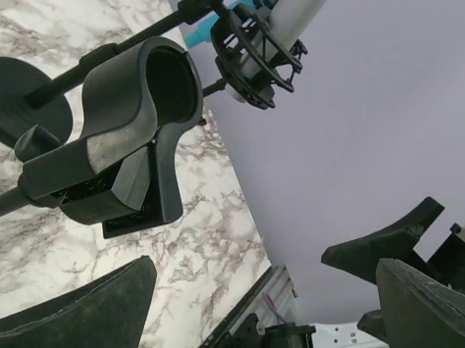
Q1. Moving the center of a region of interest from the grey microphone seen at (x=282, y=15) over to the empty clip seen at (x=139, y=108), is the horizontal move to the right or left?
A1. left

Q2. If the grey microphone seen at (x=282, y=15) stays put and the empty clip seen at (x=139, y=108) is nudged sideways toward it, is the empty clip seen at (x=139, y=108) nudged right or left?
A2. right

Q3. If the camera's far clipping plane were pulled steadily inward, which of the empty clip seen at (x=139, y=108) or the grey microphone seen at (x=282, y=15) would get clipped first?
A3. the grey microphone

